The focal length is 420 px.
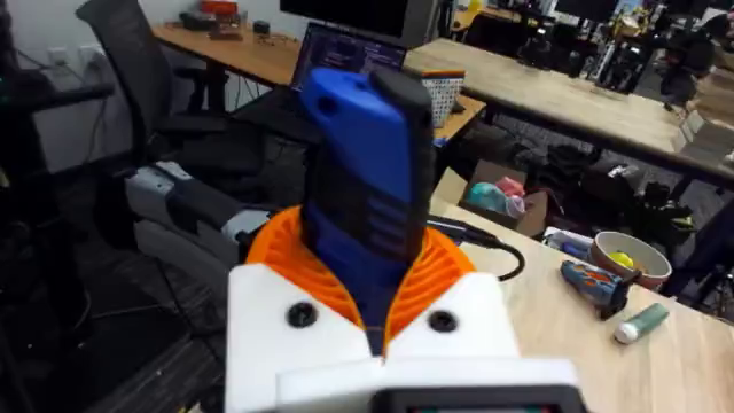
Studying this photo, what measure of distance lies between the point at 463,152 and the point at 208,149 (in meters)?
1.554

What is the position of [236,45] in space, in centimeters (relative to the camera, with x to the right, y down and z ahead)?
(-60.9, -69.7, 188.7)

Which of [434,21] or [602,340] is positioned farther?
[434,21]

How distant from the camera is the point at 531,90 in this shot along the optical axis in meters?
2.207

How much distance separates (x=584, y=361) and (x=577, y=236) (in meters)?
0.497

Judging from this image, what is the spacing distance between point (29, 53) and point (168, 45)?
49.7 centimetres

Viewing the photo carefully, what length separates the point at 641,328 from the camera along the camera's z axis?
670mm

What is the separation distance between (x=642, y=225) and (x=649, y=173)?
0.945 metres

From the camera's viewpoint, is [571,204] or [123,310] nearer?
[123,310]

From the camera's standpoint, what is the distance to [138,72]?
1441 millimetres

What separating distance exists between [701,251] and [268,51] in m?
2.174

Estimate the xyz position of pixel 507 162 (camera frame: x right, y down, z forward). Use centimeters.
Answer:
(84.2, -23.6, 261.7)

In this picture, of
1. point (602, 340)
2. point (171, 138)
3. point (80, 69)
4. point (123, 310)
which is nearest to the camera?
point (602, 340)

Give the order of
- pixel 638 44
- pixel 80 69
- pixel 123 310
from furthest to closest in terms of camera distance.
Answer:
pixel 638 44 > pixel 80 69 > pixel 123 310

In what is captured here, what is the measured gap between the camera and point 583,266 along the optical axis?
2.559 feet

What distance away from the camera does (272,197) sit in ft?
7.136

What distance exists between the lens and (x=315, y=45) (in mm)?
1211

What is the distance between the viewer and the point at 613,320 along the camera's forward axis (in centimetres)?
71.7

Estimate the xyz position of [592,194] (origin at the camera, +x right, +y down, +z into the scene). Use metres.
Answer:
(1.276, -0.033, 2.434)

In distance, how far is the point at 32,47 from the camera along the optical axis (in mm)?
1634

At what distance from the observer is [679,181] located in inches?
102.73

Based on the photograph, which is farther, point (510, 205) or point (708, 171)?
point (708, 171)

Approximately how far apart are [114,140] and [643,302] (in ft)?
7.359
